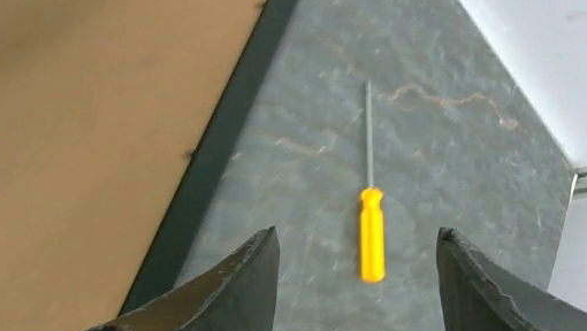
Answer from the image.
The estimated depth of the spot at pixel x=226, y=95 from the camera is 30.7 centimetres.
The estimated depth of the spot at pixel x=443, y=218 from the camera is 42.3 centimetres.
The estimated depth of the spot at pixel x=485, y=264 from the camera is 10.4 centimetres.
